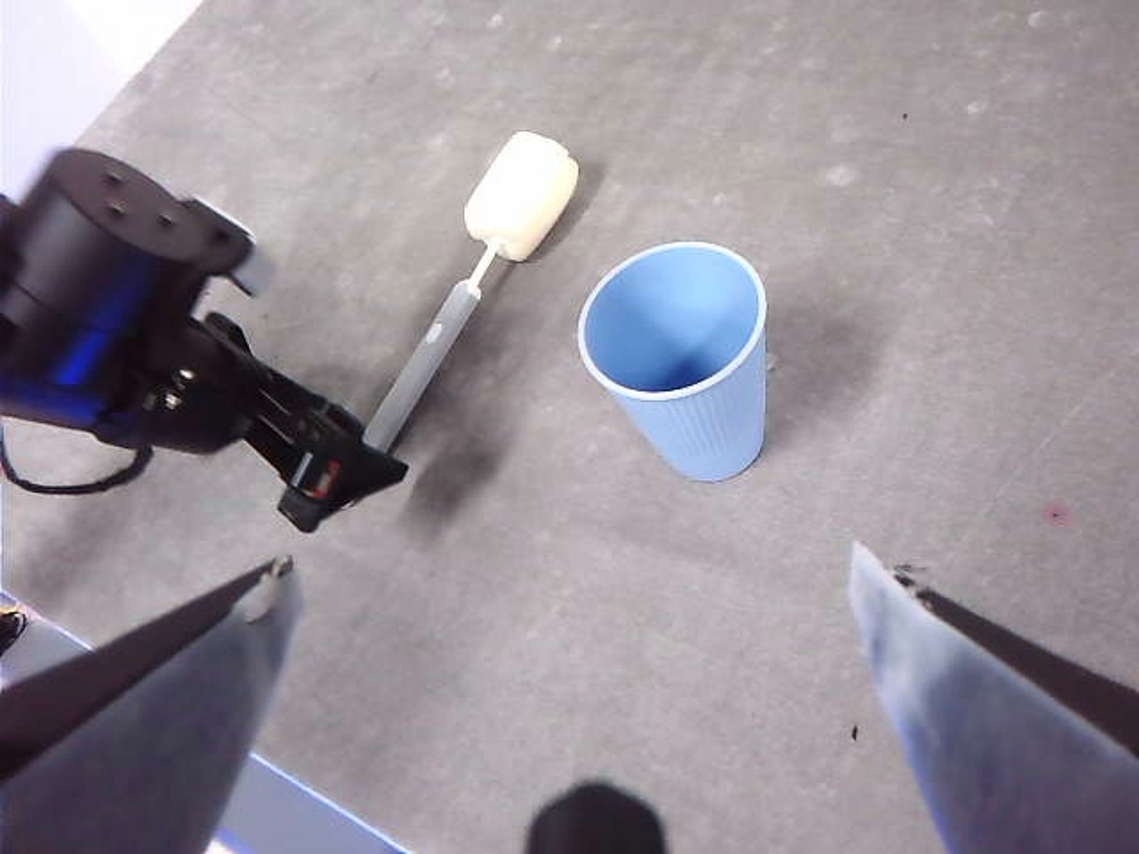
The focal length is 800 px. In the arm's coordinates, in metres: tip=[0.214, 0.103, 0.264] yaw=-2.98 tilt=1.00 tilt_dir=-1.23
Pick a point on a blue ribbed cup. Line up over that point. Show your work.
Blue ribbed cup: pixel (670, 328)
Spot straight below the gripper: (739, 825)
Error right in the picture ≈ -0.006 m
Error up in the picture ≈ 0.215 m
Picture right, in the arm's axes = (cos(yaw), sin(yaw)) = (cos(-2.98), sin(-2.98)) = (-0.987, -0.161)
Picture up, in the arm's axes = (-sin(yaw), cos(yaw)) = (0.161, -0.987)
Move = error right · picture right + error up · picture up = -0.006 · (-0.987, -0.161) + 0.215 · (0.161, -0.987) = (0.041, -0.211) m
New position = tip + move = (0.214, 0.103) + (0.041, -0.211) = (0.255, -0.108) m
Length of the move = √(0.041² + (-0.211)²) = 0.215 m
Lined up to begin with (within 0.02 m)? 0.215 ≥ 0.02, so no
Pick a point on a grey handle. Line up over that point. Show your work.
Grey handle: pixel (394, 413)
Spot straight below the gripper: (739, 825)
Error right in the picture ≈ -0.186 m
Error up in the picture ≈ 0.232 m
Picture right, in the arm's axes = (cos(yaw), sin(yaw)) = (cos(-2.98), sin(-2.98)) = (-0.987, -0.161)
Picture up, in the arm's axes = (-sin(yaw), cos(yaw)) = (0.161, -0.987)
Move = error right · picture right + error up · picture up = -0.186 · (-0.987, -0.161) + 0.232 · (0.161, -0.987) = (0.221, -0.199) m
New position = tip + move = (0.214, 0.103) + (0.221, -0.199) = (0.435, -0.096) m
Length of the move = √(0.221² + (-0.199)²) = 0.297 m
Lined up to begin with (within 0.02 m)? 0.297 ≥ 0.02, so no
